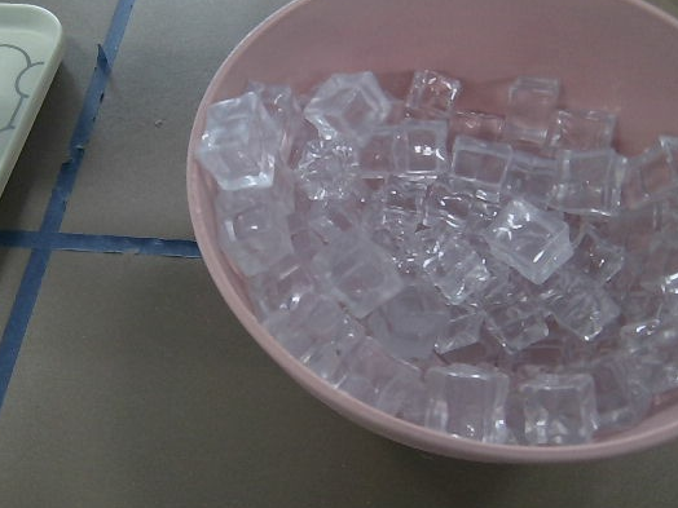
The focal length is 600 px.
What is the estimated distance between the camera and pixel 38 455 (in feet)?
0.79

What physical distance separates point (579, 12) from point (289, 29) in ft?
0.40

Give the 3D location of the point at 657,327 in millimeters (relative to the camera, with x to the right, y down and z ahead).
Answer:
(110, 25, 211)

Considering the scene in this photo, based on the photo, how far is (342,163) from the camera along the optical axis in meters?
0.24

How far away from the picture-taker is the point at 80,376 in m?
0.26

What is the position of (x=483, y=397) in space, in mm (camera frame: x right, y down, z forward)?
(46, 46, 192)

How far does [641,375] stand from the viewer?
206 mm

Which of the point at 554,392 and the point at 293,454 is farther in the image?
the point at 293,454

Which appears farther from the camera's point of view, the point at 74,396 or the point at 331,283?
the point at 74,396

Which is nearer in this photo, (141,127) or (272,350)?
(272,350)

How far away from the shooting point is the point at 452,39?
0.27 meters

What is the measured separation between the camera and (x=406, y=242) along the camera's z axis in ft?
0.77

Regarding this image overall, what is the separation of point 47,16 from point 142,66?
6.9cm

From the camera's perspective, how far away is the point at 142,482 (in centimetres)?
23.7

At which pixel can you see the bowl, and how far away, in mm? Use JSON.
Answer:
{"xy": [479, 17], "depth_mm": 264}

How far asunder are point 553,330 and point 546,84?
0.367 feet

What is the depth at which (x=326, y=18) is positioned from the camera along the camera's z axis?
24.4cm

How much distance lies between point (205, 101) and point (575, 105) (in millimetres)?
164
